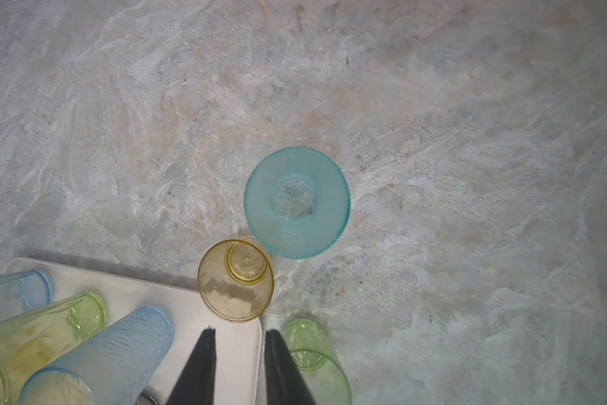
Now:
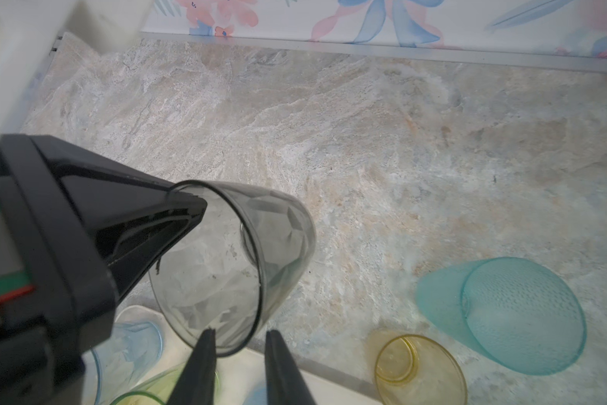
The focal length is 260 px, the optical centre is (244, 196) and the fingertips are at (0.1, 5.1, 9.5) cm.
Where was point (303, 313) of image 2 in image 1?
[171, 236]
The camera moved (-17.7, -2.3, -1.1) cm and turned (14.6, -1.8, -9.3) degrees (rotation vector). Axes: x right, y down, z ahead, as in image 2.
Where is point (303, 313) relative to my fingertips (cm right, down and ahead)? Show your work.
Same point in image 1: (171, 236)
Lens distortion: small
Without the rotation = (171, 236) rotated by (-14.6, 1.8, 9.3) degrees = (164, 294)
Parallax in x = 164 - 303 = -139 px
Pixels from centre = 164 - 244 = -80 px
Depth = (focal length * move right - pixels from centre * move ahead) / parallax = (260 * (-17.7) - (-80) * (-1.1)) / (-139) = (-4602 - 88) / (-139) = -4690 / (-139) = 33.7 cm
Right of the camera ≈ 7.7 cm
Down from the camera ≈ 14.2 cm
Offset = (right, down, depth) - fingertips = (7.7, 14.2, 33.7) - (0.1, 5.1, 9.5) = (7.6, 9.1, 24.2) cm
Between the fingers? no
